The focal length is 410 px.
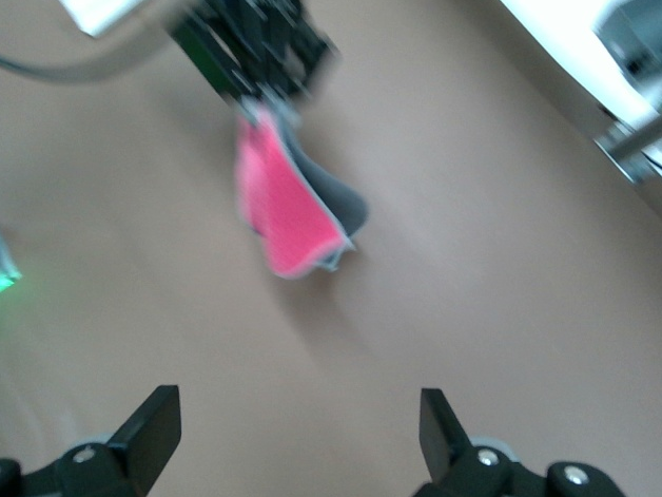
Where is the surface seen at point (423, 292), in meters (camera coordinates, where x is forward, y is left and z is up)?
(0.616, -0.139, -0.067)

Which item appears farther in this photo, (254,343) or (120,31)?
(120,31)

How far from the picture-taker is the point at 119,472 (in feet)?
0.35

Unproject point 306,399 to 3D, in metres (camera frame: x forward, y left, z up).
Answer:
(0.613, 0.037, -0.227)

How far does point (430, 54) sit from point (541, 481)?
0.69 meters

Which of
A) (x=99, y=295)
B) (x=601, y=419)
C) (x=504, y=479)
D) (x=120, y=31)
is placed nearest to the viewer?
(x=504, y=479)

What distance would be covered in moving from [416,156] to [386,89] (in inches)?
5.00

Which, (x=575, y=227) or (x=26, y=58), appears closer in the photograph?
(x=575, y=227)

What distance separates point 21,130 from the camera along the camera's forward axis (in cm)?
74.0

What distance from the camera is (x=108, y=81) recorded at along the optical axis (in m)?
0.73

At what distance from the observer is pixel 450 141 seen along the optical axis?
645 mm

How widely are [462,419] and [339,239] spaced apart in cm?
33.4

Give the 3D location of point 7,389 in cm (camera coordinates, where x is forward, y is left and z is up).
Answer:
(67.3, 53.8, -23.5)

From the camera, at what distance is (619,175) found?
0.61m

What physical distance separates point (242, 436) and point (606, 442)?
51.8cm

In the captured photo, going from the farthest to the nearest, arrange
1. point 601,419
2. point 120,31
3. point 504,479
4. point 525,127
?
point 120,31, point 525,127, point 601,419, point 504,479

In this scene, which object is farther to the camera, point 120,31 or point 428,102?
point 120,31

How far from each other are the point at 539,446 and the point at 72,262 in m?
0.79

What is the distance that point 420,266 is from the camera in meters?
0.62

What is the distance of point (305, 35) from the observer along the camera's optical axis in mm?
465

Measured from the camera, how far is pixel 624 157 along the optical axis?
59.1 centimetres

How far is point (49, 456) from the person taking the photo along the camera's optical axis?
64.8 cm

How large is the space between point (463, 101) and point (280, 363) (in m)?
0.50
